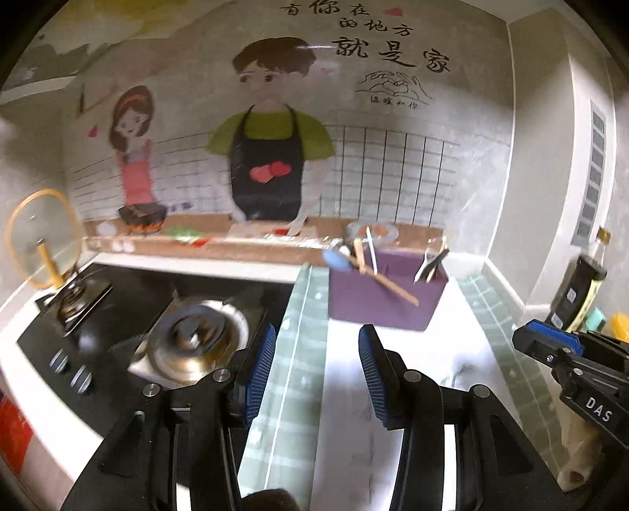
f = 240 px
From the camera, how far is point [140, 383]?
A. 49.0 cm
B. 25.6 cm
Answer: B.
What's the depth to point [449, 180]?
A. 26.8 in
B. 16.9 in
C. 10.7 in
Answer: B.
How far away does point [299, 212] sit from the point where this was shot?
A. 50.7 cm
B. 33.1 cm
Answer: A.
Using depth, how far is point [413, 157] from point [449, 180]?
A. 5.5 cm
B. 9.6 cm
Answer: B.
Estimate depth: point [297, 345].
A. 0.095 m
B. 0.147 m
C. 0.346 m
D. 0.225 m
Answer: C.
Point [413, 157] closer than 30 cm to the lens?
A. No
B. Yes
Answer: A.
